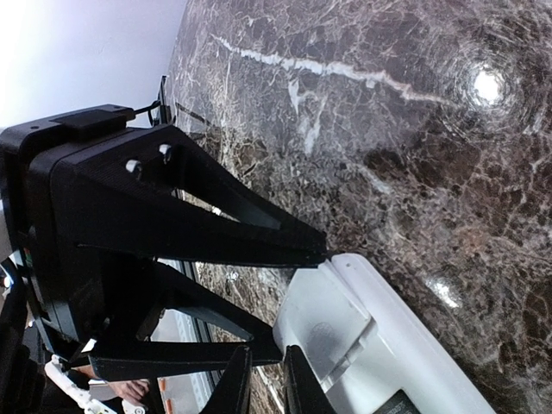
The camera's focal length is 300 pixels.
If I drew a straight line from the spot at [488, 150] to the spot at [448, 284], how long would it be?
1. 24 mm
2. 38 mm
2
Out of the spot at [190, 118] and the spot at [251, 225], which one is the farther away?
1. the spot at [190, 118]
2. the spot at [251, 225]
1
How far are the spot at [66, 317] and the spot at [80, 260] from each other?
1. 22 mm
2. 98 mm
3. 11 mm
4. 47 mm
1
For the log: distance between the spot at [251, 225] and the spot at [389, 171]?
1. 24 mm
2. 12 mm
3. 6 mm
4. 48 mm
4
Which one is less deep in the scene, the spot at [448, 284] or the spot at [389, 171]?
1. the spot at [389, 171]
2. the spot at [448, 284]
2
